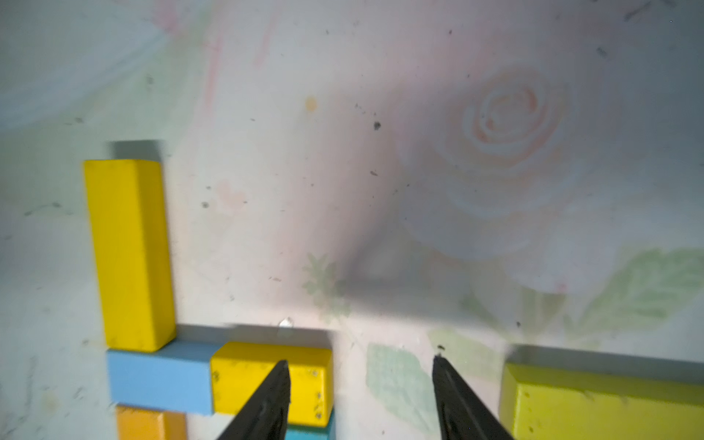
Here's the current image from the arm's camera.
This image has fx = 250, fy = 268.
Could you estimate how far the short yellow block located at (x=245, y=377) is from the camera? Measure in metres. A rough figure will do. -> roughly 0.12 m
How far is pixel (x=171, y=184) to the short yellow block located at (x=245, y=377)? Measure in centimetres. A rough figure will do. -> roughly 10 cm
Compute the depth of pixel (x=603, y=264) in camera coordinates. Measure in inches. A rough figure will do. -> roughly 4 in
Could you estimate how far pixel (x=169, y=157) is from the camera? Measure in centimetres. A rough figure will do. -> roughly 13 cm
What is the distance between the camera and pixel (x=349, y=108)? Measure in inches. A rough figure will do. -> roughly 5 in
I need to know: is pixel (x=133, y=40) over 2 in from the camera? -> yes
